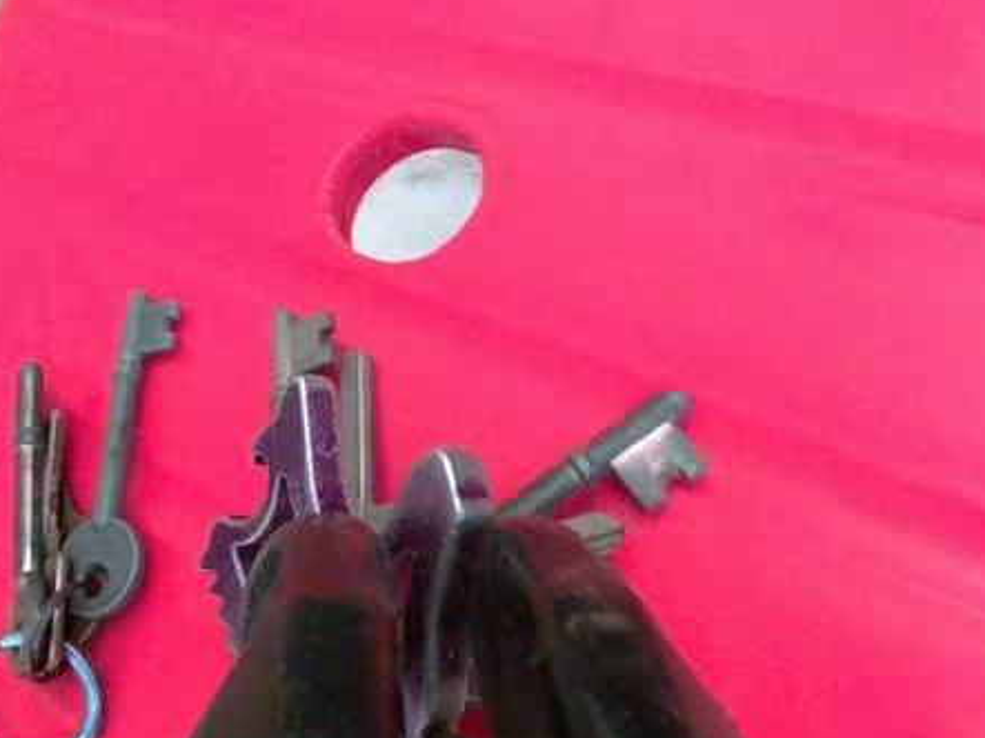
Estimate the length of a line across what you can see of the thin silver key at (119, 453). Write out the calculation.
Actual size ≈ 6.4 cm
Edges: (94, 618), (144, 295)
Apparent size = √((144 − 94)² + (618 − 295)²) = 327 px
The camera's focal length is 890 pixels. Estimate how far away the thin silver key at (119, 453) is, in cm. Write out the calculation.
Distance from the camera = focal length × actual size ÷ apparent size = 890 × 6.4 ÷ 327 = 17.4 cm
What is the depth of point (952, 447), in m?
0.104
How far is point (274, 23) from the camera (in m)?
0.184
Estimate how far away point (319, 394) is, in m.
0.140
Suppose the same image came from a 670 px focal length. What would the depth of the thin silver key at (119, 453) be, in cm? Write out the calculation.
Distance from the camera = focal length × actual size ÷ apparent size = 670 × 6.4 ÷ 327 = 13.1 cm
